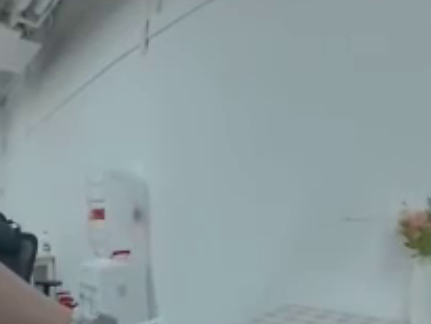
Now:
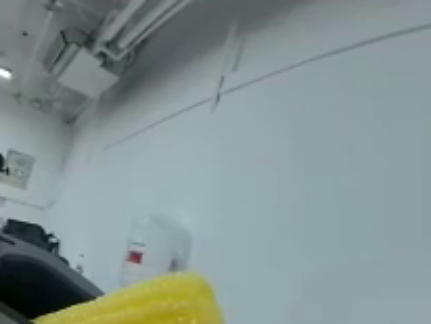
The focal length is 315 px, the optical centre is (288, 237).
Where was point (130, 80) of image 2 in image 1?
[53, 45]
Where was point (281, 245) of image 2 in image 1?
[232, 170]
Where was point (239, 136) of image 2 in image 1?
[174, 76]
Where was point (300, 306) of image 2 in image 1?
[260, 221]
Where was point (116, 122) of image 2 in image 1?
[47, 91]
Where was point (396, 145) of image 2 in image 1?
[323, 56]
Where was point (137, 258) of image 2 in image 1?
[100, 214]
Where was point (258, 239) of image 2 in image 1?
[210, 169]
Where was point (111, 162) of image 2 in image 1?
[53, 132]
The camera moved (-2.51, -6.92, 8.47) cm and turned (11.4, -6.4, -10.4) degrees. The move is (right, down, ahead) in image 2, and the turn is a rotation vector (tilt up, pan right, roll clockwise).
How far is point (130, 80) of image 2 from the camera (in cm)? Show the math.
Match in image 1: (53, 45)
Lens distortion: too large to triangulate
Depth by eye ~ 281.9 cm
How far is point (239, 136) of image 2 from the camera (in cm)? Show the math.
Match in image 1: (174, 76)
Lens distortion: too large to triangulate
Depth by eye ~ 145.8 cm
